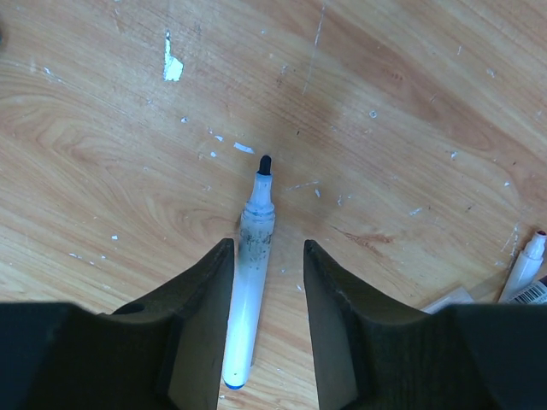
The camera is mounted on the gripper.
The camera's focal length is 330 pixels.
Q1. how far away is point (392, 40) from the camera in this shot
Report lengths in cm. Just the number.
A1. 12

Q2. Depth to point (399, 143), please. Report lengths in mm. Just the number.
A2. 137

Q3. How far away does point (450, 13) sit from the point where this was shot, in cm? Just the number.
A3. 12

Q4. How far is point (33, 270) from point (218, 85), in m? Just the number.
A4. 0.14

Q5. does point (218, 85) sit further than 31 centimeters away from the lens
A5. No.

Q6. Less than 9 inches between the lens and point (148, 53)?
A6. Yes.

